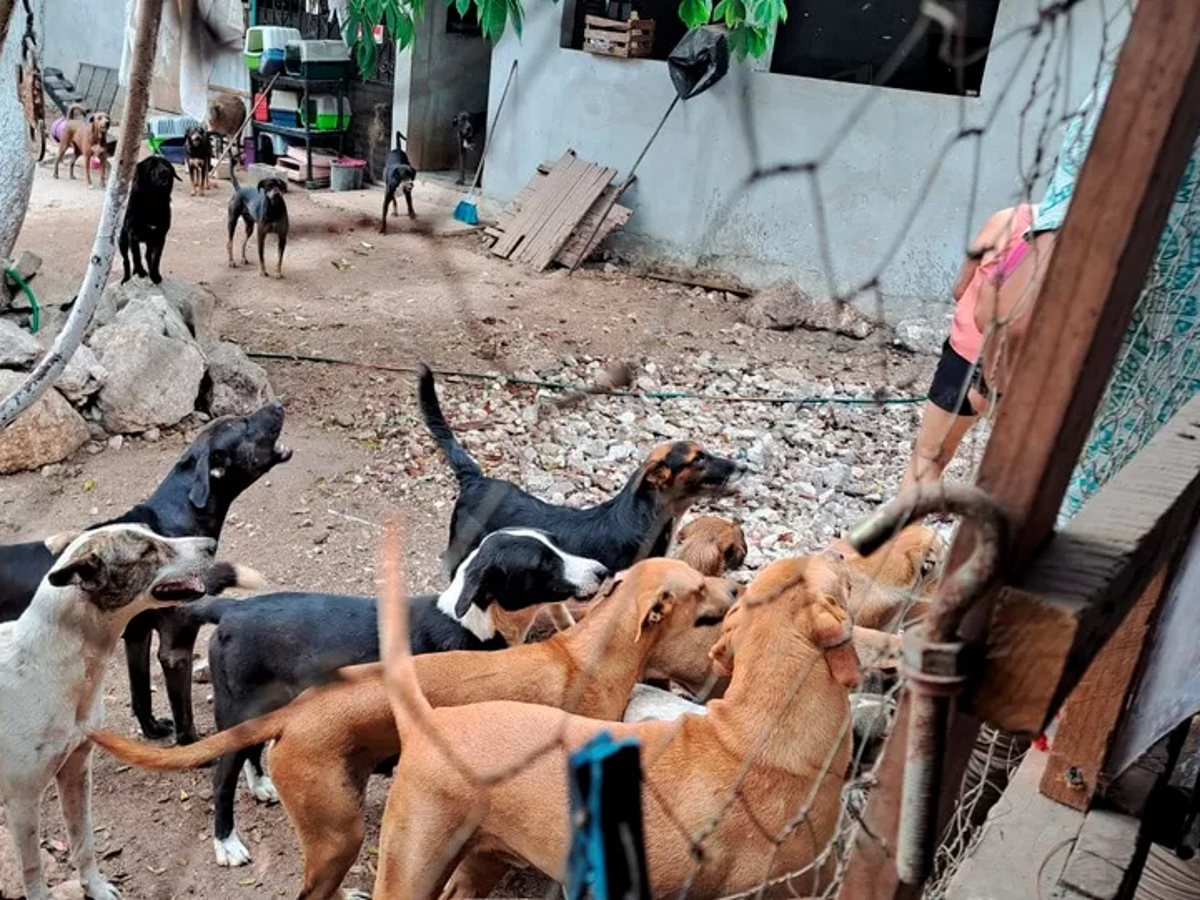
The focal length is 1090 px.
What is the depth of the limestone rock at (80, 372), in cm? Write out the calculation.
Opposite edges: (97, 357), (67, 400)
Real span ≈ 27.9 cm
Span in the image = √((97 - 67)² + (400 - 357)²) = 52 px
Distance from the camera = focal length × real span / span in the image = 1090 × 27.9 / 52 = 584.8 cm
